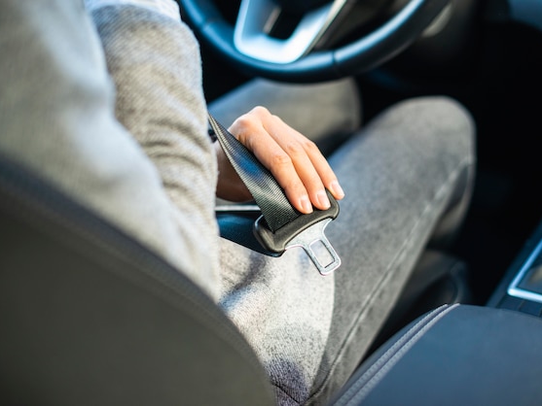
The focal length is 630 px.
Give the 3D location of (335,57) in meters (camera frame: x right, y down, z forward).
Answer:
(0.09, -0.20, 0.88)

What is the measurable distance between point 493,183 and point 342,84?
0.44 m

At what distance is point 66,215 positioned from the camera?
32 cm

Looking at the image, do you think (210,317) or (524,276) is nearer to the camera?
(210,317)

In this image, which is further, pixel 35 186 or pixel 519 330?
pixel 519 330

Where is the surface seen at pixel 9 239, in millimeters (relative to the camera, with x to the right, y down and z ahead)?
(-131, 18, 315)

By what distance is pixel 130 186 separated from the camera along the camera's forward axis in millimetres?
363

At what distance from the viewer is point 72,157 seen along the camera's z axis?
334 mm

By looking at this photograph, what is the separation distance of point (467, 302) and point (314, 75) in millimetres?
394

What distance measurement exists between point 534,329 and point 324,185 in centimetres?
23

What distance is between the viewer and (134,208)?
1.19 feet

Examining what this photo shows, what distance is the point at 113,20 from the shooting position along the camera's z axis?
1.50ft

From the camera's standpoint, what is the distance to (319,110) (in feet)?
3.36

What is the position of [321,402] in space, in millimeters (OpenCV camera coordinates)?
(52, 205, 642)

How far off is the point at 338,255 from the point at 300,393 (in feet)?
0.48

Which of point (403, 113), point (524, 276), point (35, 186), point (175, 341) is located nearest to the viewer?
point (35, 186)

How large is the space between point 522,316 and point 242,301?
26 centimetres

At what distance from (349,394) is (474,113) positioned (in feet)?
3.08

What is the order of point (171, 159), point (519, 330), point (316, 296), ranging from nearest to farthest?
1. point (171, 159)
2. point (519, 330)
3. point (316, 296)

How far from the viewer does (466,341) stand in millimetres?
529

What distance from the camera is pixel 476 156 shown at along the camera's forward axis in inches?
51.8

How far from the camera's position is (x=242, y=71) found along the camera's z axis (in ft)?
3.20

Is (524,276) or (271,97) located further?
(271,97)
